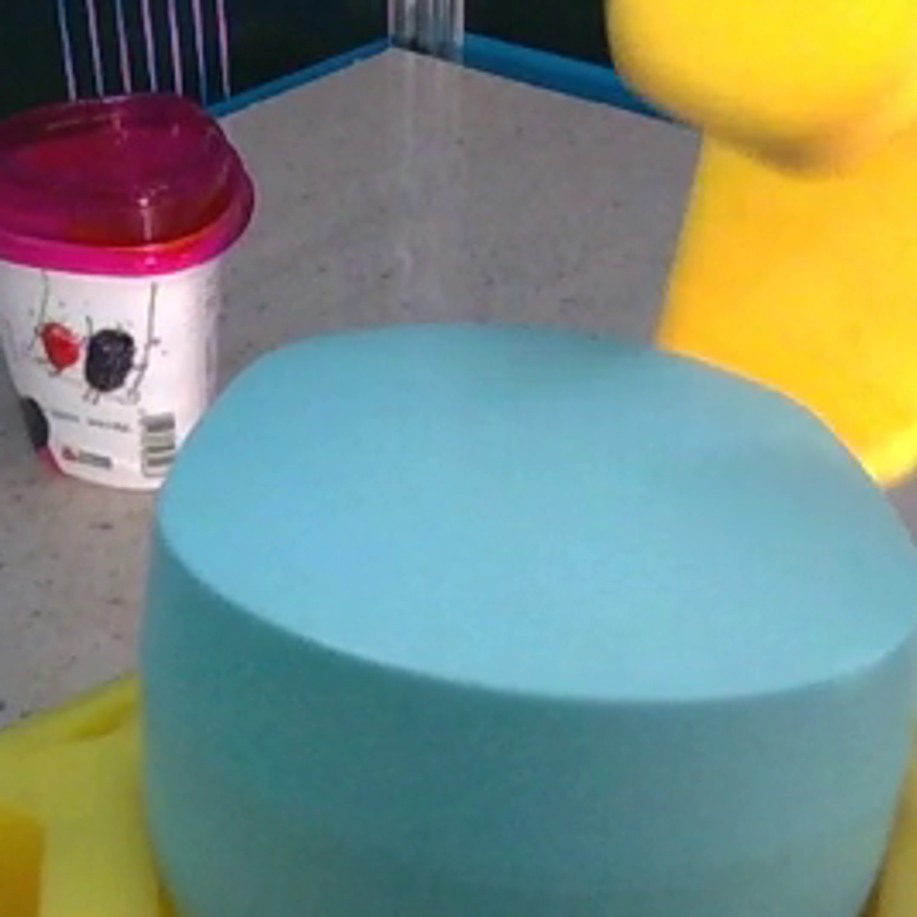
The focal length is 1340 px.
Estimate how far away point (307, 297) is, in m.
0.57
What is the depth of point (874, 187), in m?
0.15
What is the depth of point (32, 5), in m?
0.66
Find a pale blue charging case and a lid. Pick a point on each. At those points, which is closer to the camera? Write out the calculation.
Pale blue charging case: at (540, 619), depth ≈ 5.4 cm
Lid: at (135, 180), depth ≈ 40.1 cm
Depths: 5.4 < 40.1
Closer to the camera: pale blue charging case
